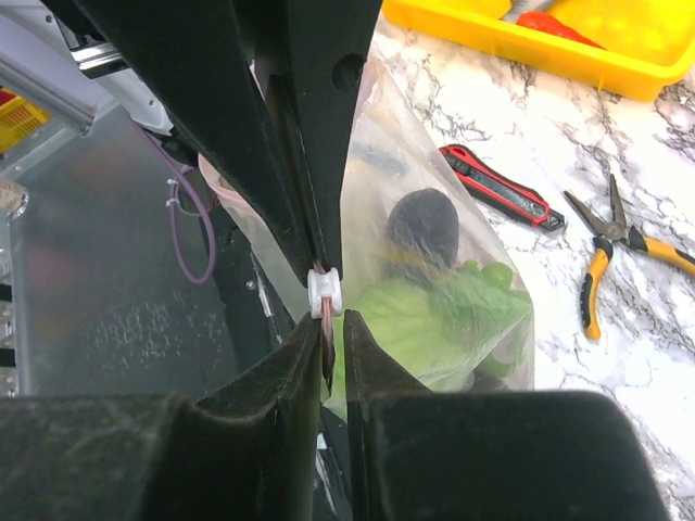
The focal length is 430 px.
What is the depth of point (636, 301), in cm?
38.6
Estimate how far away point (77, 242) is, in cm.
68.3
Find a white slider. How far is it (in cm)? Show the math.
Location: (324, 287)
Edges: (309, 294), (341, 291)
Size in pixels = sqrt((341 - 309)**2 + (294 - 291)**2) = 32 px
Real size ~ 1.0 cm
Depth = focal length * real size / size in pixels = 430 * 1.0 / 32 = 13.4 cm
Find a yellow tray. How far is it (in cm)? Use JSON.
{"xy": [647, 35], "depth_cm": 44.2}
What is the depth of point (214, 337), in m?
0.539
